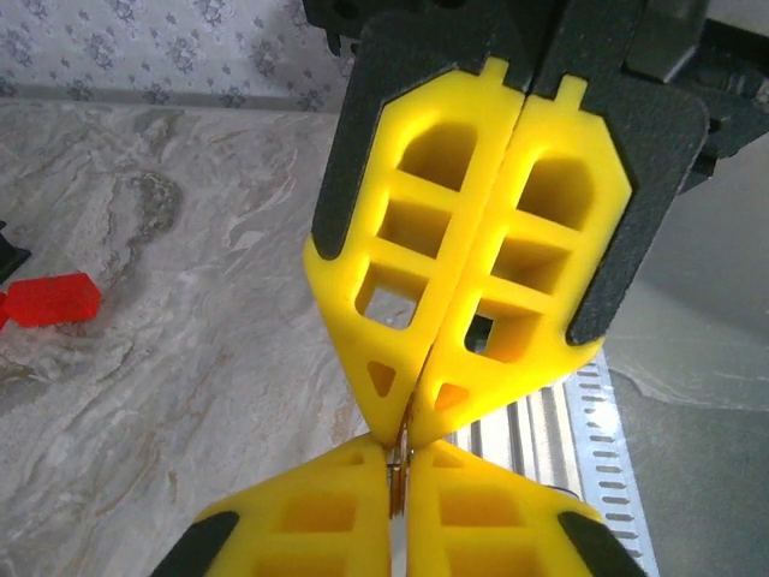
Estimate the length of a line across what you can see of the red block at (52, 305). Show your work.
Physical size ≈ 3.9 cm
Opposite edges: (49, 278), (55, 323)
Apparent size = √((55 − 49)² + (323 − 278)²) = 45 px
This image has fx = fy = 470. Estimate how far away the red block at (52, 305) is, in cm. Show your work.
Depth = focal length × physical size / apparent size = 470 × 3.9 / 45 = 40.7 cm
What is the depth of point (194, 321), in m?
0.410
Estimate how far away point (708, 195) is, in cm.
53.0
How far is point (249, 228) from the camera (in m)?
0.481
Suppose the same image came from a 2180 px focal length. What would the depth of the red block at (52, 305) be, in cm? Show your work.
Depth = focal length × physical size / apparent size = 2180 × 3.9 / 45 = 188.9 cm
